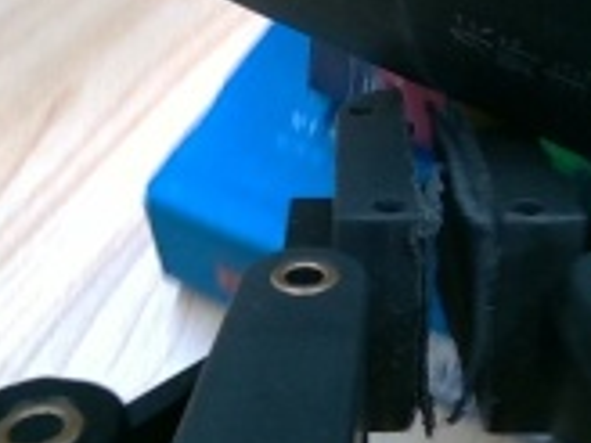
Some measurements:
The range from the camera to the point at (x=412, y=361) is 3 in.
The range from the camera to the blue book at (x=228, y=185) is 6 in.
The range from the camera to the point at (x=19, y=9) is 9 in.
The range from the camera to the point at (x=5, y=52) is 9 in.
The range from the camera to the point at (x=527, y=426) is 3 in.
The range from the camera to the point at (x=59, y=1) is 9 in.
